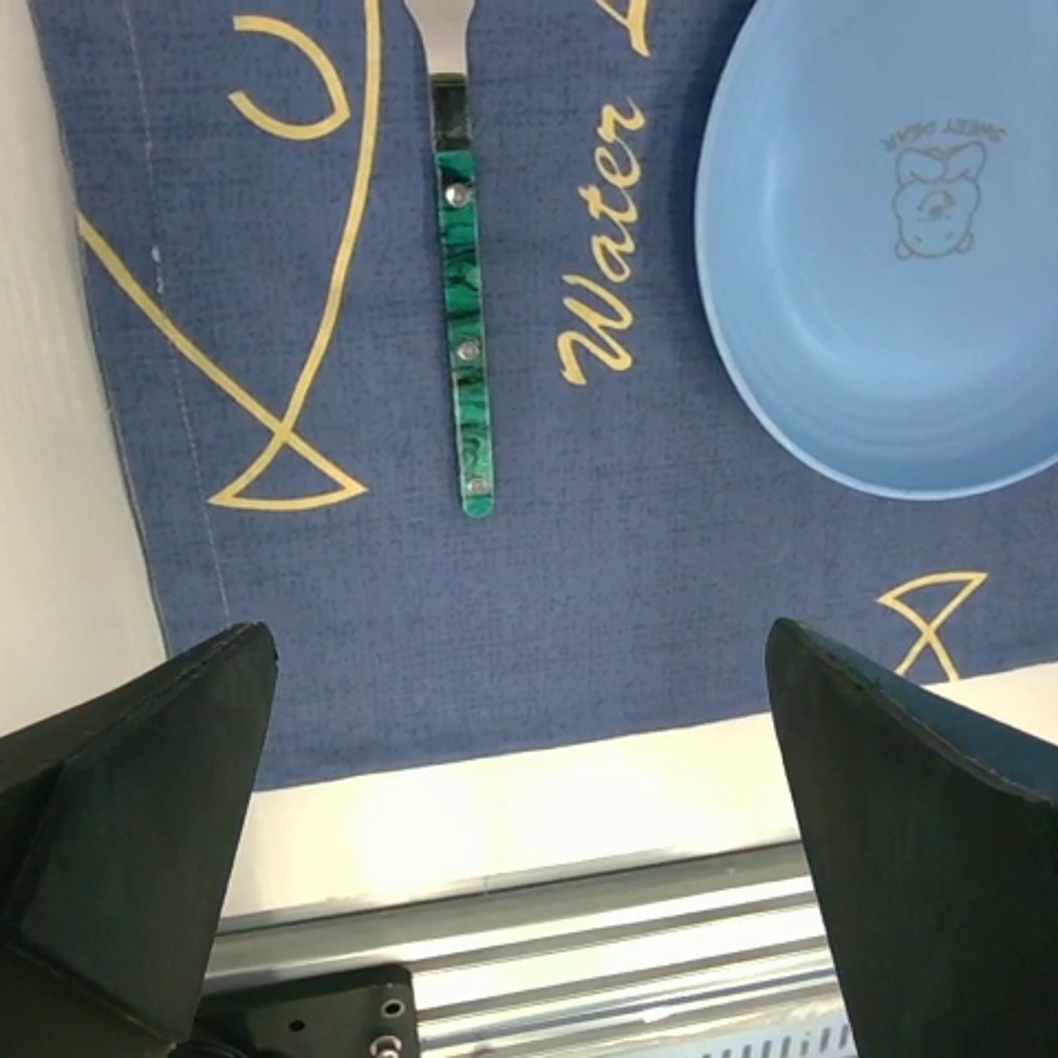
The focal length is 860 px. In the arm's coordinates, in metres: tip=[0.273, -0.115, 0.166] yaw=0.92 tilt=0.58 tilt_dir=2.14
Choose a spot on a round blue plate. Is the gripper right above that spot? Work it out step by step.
Round blue plate: pixel (953, 188)
Spot straight below the gripper: (421, 448)
Error right in the picture ≈ 0.182 m
Error up in the picture ≈ 0.082 m
Picture right, in the arm's axes = (cos(yaw), sin(yaw)) = (cos(0.92), sin(0.92)) = (0.606, 0.796)
Picture up, in the arm's axes = (-sin(yaw), cos(yaw)) = (-0.796, 0.606)
Move = error right × picture right + error up × picture up = 0.182 × (0.606, 0.796) + 0.082 × (-0.796, 0.606) = (0.045, 0.195) m
Target = tip + move = (0.273, -0.115) + (0.045, 0.195) = (0.318, 0.080) m
Distance to move = √(0.045² + 0.195²) = 0.200 m
Lined up (within 0.02 m)? 0.200 ≥ 0.02, so no
